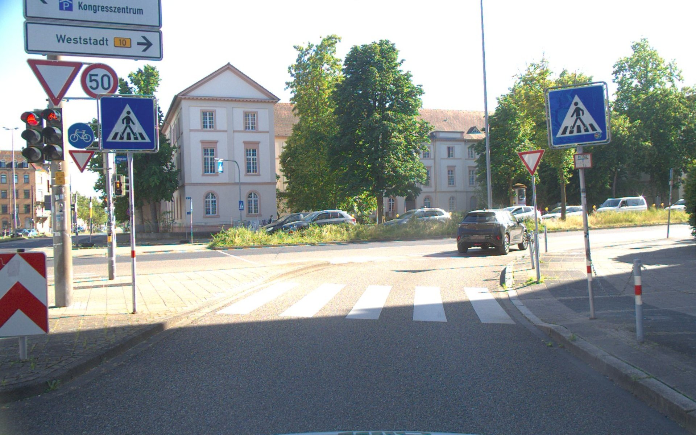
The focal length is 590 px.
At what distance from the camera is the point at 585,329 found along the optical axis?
7322mm

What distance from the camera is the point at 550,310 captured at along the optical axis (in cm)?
925

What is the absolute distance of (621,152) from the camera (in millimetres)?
62677

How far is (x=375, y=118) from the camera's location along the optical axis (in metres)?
49.7

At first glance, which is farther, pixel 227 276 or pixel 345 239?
pixel 345 239

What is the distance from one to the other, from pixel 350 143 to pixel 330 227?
78.0ft

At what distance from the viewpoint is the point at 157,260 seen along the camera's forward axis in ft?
69.3

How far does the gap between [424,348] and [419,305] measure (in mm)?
3169

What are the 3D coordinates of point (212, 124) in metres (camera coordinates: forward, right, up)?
(61.61, -14.87, 8.97)

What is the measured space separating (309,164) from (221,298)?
50961 millimetres

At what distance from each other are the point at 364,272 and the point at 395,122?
3635cm

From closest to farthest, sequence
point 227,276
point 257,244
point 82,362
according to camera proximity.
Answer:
point 82,362, point 227,276, point 257,244

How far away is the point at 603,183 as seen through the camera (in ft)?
236

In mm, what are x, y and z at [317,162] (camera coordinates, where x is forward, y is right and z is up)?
(60650, -3728, 5068)

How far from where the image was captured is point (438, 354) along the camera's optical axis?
21.6 feet

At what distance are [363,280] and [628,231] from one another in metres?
24.1

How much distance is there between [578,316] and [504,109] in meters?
50.5

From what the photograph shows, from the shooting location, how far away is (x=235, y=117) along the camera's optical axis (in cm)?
5701

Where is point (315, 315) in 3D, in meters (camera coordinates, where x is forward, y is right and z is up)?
(8.91, -0.59, -1.47)

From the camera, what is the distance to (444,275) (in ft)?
47.3

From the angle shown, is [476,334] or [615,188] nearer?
[476,334]

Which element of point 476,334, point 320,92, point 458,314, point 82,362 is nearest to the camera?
point 82,362

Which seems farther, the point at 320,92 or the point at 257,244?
the point at 320,92
